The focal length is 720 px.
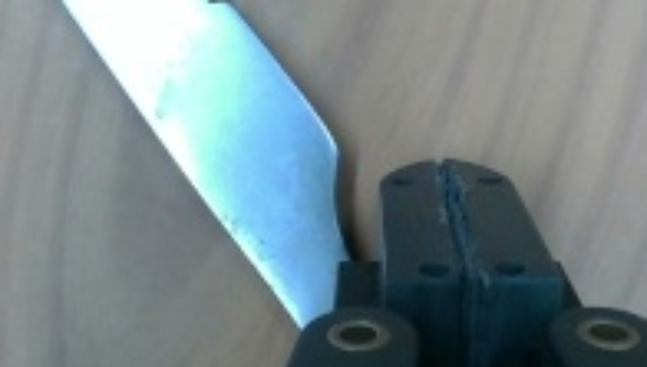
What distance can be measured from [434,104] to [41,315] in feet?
0.228

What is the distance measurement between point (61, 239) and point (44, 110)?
0.020 m

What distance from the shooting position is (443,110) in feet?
0.350

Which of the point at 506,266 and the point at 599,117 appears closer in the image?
the point at 506,266

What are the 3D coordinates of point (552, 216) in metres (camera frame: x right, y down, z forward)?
(0.034, 0.005, 0.104)

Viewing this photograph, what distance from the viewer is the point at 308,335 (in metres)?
0.074

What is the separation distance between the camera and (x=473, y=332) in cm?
7.6

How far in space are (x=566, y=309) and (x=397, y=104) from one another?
1.69 inches

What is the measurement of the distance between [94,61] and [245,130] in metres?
0.026

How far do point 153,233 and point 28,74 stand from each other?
3.1 centimetres

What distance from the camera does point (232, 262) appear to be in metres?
0.111

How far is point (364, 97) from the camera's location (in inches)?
4.25

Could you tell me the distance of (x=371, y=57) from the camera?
0.108 m

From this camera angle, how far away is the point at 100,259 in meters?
0.114

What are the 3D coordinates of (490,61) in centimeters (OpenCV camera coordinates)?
(2.5, -1.8, 10.6)

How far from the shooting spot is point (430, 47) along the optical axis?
0.107 m

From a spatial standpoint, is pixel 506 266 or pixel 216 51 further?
pixel 216 51

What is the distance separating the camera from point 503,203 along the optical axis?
8.9 centimetres

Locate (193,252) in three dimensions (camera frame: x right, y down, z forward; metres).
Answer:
(-0.020, 0.011, 0.112)

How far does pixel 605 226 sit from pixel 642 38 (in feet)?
0.091
